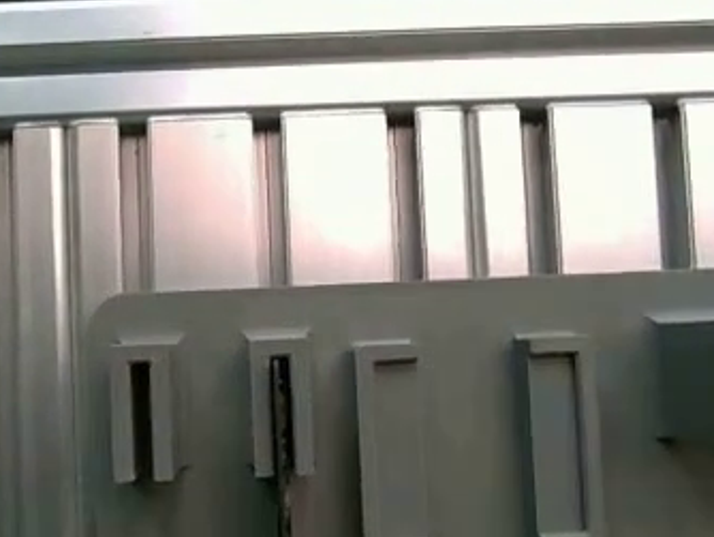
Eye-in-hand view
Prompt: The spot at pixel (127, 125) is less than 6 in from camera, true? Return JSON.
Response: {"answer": false}

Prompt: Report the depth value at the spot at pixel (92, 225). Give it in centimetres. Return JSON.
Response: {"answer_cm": 24.1}

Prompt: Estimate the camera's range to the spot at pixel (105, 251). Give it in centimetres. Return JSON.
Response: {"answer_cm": 24.1}

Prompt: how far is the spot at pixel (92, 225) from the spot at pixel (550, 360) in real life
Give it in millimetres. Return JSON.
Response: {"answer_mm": 135}

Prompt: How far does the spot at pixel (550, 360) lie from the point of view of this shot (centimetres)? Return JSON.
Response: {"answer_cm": 24.2}

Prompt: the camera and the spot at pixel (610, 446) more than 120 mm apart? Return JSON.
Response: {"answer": true}

